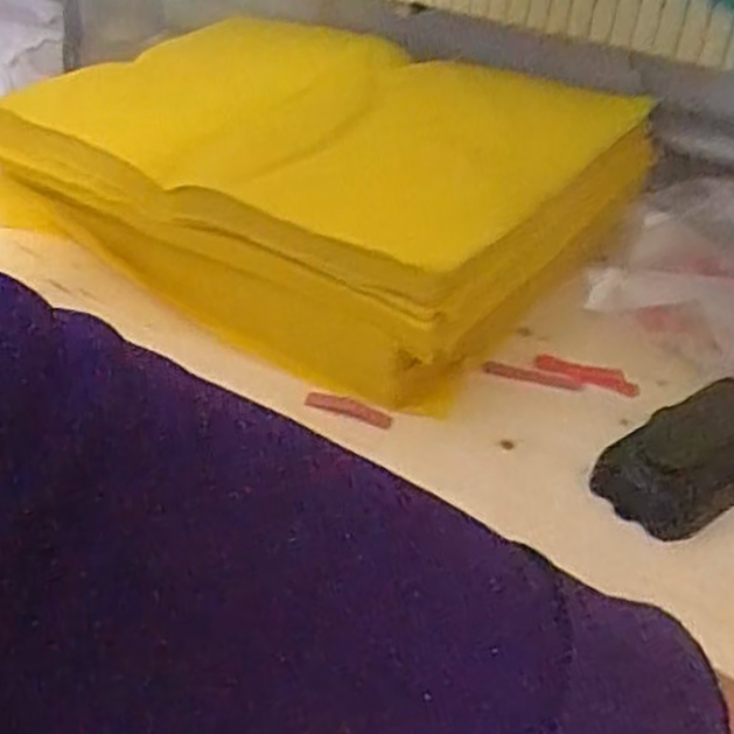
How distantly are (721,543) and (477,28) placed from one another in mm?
405

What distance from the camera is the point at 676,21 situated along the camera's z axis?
567 mm

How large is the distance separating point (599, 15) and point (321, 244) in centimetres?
28.9

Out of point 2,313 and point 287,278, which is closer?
point 2,313

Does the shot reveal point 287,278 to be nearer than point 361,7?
Yes

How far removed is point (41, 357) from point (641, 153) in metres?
0.505

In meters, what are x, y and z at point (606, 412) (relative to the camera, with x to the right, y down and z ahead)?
(0.124, 0.023, 0.478)

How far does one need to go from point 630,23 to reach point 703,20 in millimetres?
44

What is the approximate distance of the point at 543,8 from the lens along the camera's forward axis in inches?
24.05

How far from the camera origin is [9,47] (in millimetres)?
1104

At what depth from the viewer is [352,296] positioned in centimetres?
45.3

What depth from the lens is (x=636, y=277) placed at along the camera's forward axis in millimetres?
477

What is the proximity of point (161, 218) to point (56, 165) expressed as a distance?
87 mm

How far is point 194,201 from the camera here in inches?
19.20

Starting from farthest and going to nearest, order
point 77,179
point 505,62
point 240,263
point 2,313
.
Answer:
point 505,62, point 77,179, point 240,263, point 2,313

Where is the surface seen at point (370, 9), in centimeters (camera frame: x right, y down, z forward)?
(0.3, -28.5, 69.1)

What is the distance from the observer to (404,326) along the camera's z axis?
1.448ft

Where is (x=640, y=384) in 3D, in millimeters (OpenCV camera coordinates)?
(149, 9, 500)

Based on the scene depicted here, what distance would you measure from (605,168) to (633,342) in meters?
0.123

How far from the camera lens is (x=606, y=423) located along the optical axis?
0.469 meters

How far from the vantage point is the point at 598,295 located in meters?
0.464

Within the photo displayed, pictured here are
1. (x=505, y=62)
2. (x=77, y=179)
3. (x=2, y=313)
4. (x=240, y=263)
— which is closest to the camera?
(x=2, y=313)

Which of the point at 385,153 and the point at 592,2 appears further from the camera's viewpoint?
the point at 592,2
